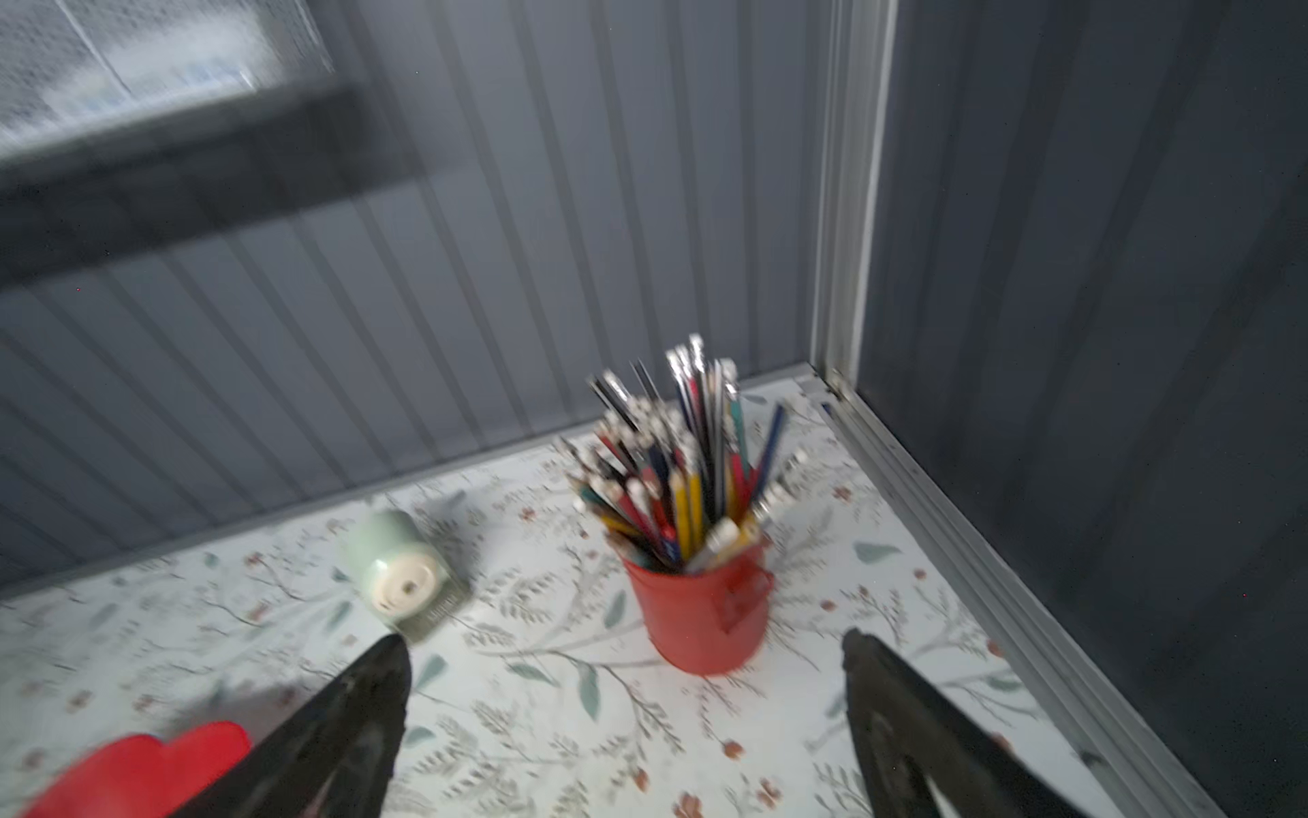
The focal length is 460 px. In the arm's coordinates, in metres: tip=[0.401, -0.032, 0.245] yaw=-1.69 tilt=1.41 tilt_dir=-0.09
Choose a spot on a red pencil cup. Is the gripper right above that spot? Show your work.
Red pencil cup: pixel (708, 616)
Spot straight below the gripper: below the image
Offset right in the image ≈ 0.019 m
Offset up in the image ≈ 0.095 m
Image right, in the arm's axes = (cos(yaw), sin(yaw)) = (cos(-1.69), sin(-1.69)) = (-0.119, -0.993)
Image up, in the arm's axes = (-sin(yaw), cos(yaw)) = (0.993, -0.119)
Move = offset right × image right + offset up × image up = 0.019 × (-0.119, -0.993) + 0.095 × (0.993, -0.119) = (0.092, -0.030) m
Target = tip + move = (0.401, -0.032) + (0.092, -0.030) = (0.493, -0.062) m
Length of the move = √(0.092² + (-0.030)²) = 0.097 m
Lined up (within 0.02 m)? 0.097 ≥ 0.02, so no
